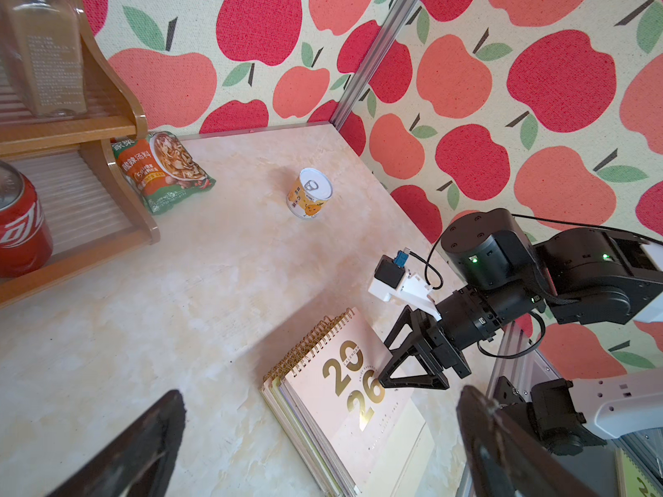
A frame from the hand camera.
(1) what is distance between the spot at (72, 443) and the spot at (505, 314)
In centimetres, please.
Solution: around 43.5 cm
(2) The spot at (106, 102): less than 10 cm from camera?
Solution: nope
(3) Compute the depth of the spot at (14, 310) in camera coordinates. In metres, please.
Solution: around 0.267 m
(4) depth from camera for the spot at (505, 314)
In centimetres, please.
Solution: around 30.3 cm
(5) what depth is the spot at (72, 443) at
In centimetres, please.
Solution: around 24.6 cm
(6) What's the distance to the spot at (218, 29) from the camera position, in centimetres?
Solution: around 43.6 cm
